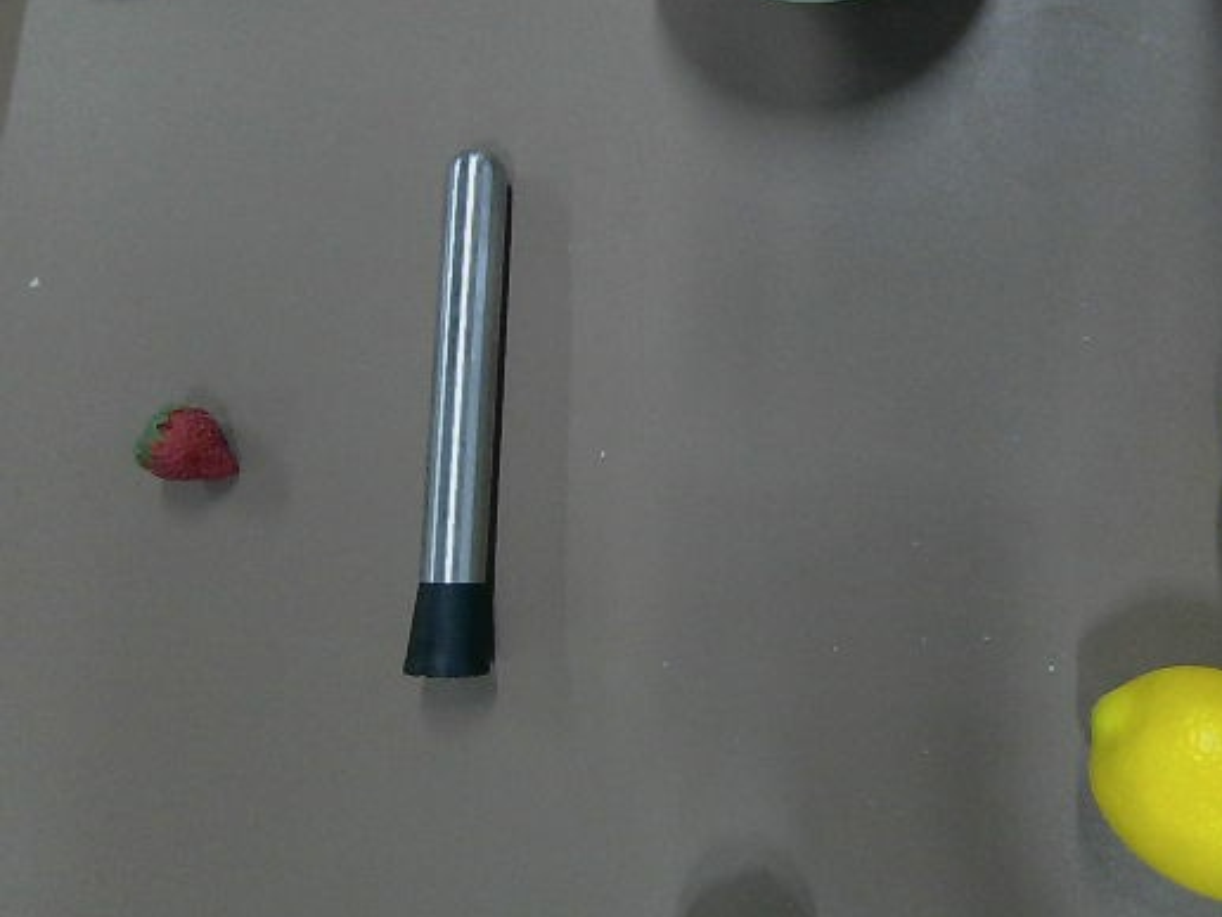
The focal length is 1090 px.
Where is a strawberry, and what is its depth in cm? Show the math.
Location: (181, 446)
Opposite edges: (187, 406), (187, 479)
Apparent size = 479 − 406 = 73 px
Physical size ≈ 3.0 cm
Depth = focal length × physical size ÷ apparent size = 1090 × 3.0 ÷ 73 = 44.8 cm
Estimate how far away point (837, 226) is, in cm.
42.0
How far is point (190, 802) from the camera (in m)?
0.452
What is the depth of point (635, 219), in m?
0.437
